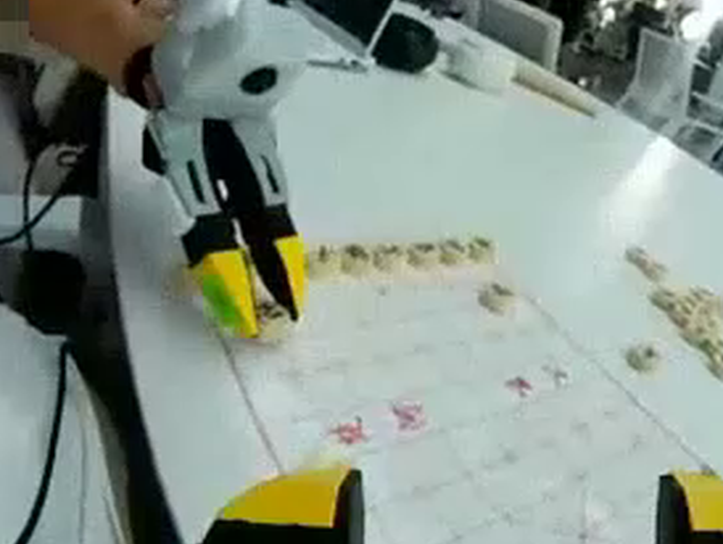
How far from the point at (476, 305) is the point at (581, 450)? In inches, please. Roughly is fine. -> I get 6 inches.
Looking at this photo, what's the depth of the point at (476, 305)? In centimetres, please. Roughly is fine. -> Estimated at 42 centimetres.
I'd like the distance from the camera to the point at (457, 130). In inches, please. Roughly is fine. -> 30 inches or so.
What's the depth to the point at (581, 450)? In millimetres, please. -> Its depth is about 309 millimetres.
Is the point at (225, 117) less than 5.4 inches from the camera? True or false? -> false
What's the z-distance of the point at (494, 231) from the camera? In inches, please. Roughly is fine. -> I'd say 21 inches.
